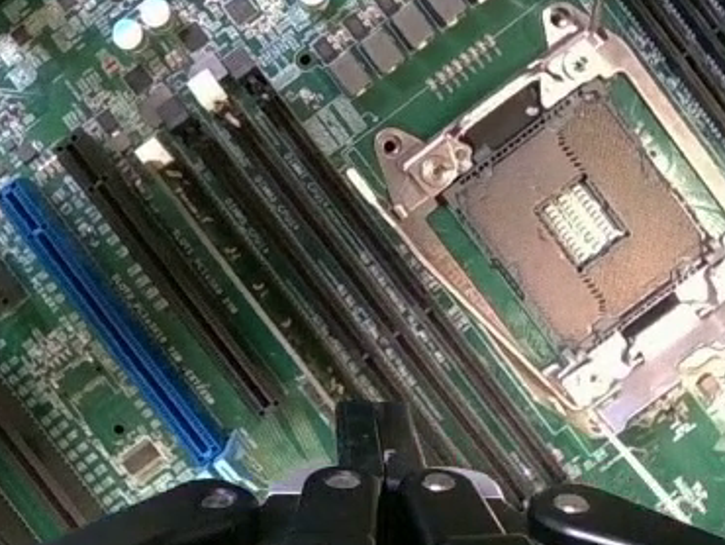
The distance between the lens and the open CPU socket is 0.207 m.
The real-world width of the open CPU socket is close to 0.077 m.
